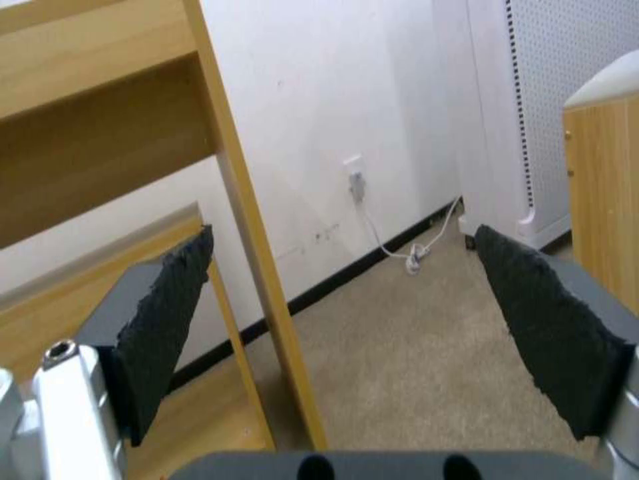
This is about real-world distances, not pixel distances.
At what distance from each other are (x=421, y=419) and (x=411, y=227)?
0.920m

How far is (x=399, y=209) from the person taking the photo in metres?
1.533

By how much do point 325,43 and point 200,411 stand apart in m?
1.113

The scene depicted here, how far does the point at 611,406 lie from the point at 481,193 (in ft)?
3.889

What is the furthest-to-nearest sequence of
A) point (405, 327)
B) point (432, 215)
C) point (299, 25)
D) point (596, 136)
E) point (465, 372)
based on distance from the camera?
point (432, 215) → point (299, 25) → point (405, 327) → point (465, 372) → point (596, 136)

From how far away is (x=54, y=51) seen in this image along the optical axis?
472 mm

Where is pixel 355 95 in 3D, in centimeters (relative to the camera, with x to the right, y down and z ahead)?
(15.0, -46.2, 140.2)

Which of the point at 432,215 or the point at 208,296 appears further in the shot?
the point at 432,215

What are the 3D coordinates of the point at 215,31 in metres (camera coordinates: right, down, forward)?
(-0.381, -0.566, 1.181)

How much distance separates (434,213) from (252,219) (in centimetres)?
123.5

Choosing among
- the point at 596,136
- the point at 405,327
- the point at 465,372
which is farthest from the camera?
the point at 405,327

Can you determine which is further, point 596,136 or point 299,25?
point 299,25

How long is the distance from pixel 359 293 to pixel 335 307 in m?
0.108

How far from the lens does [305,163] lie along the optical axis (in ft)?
4.437

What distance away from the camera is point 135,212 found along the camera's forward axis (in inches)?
45.71

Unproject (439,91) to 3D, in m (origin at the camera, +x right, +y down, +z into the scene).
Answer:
(0.569, -0.524, 1.543)

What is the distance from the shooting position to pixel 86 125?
67.6 centimetres

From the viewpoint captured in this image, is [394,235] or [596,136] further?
[394,235]

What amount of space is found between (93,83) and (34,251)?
0.852m

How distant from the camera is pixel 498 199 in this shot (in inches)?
42.30

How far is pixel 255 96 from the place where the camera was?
1.259 m

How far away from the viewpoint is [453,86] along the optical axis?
1.109 m

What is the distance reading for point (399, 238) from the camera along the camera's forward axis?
1551 millimetres
